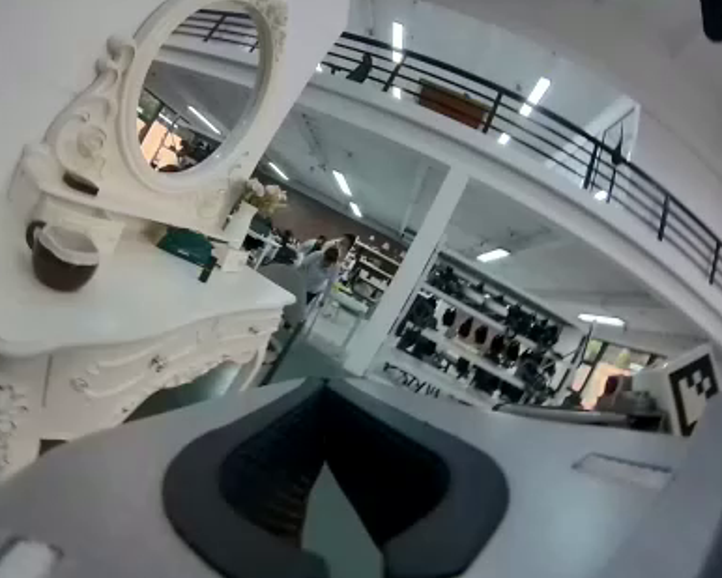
What's the depth of the vanity near (122, 324) in this frame?
around 0.33 m
What's the camera depth reading for the surface at (524, 45)?
around 3.00 m
Estimate how far from the lens the surface at (361, 57) is.
around 3.01 m
Tell me the distance from the viewpoint to the surface at (70, 247).
around 0.27 m
